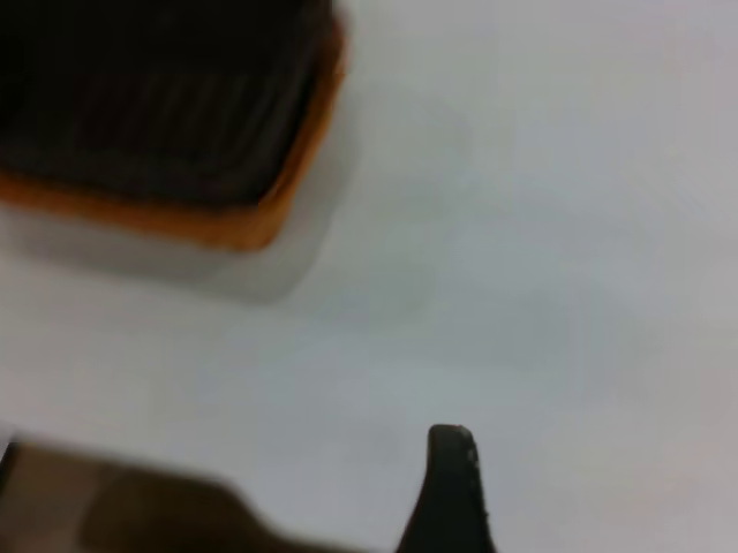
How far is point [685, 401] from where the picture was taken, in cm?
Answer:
Roughly 46.3 cm from the viewpoint.
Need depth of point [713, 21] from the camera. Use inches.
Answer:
Depth: 23.1 in.
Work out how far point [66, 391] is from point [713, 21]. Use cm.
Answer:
Roughly 58.1 cm in a straight line.
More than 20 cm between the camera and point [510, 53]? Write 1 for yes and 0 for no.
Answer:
1
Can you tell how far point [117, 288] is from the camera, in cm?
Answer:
51.0 cm, roughly.
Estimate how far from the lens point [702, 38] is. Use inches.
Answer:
Roughly 22.8 in from the viewpoint.
